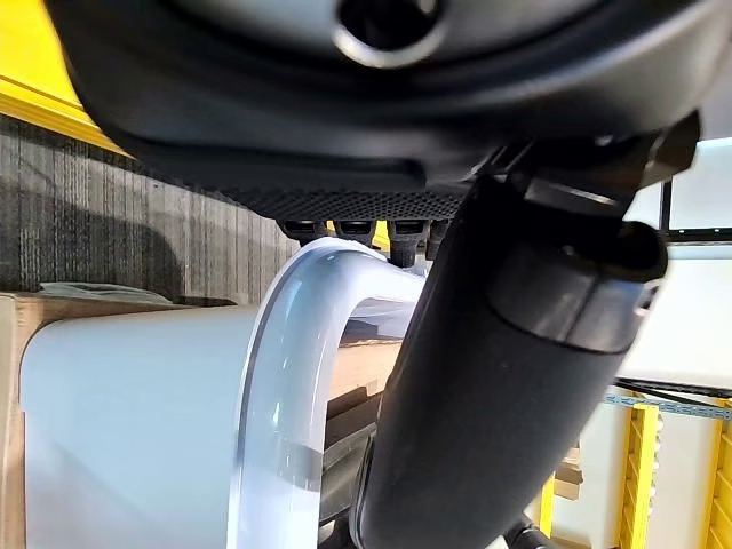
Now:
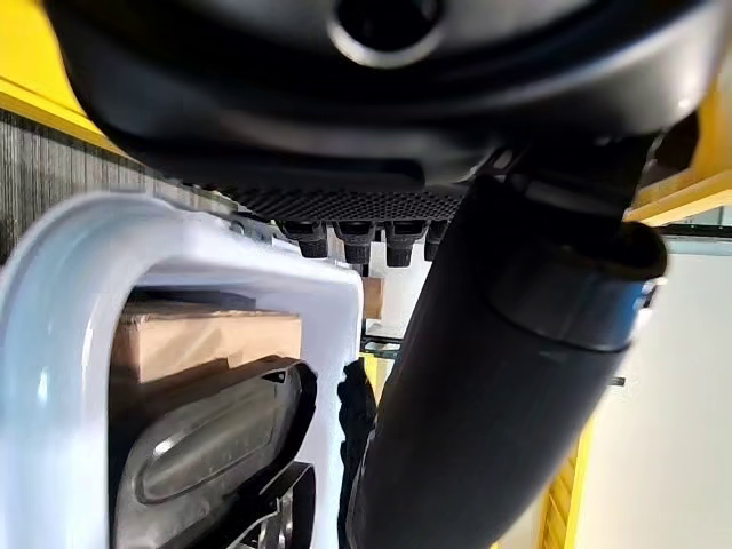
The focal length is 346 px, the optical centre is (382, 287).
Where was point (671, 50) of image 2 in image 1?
on the gripper
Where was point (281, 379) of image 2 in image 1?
hidden
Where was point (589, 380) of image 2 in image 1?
on the gripper
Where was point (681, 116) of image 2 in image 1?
on the gripper
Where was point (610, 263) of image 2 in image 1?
on the gripper
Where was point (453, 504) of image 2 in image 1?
on the gripper
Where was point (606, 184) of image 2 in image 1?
on the gripper
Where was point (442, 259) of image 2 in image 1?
on the gripper
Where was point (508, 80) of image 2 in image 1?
on the gripper
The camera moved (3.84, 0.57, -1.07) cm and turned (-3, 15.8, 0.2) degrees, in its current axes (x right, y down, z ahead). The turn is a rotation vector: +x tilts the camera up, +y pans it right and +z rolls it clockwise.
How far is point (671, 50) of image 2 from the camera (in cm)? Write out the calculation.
Same point in image 1: it moves with the camera, so can't triangulate
Estimated depth: about 3.8 cm
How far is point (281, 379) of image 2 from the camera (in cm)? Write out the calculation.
Same point in image 1: hidden, so can't triangulate
Estimated depth: about 32.0 cm
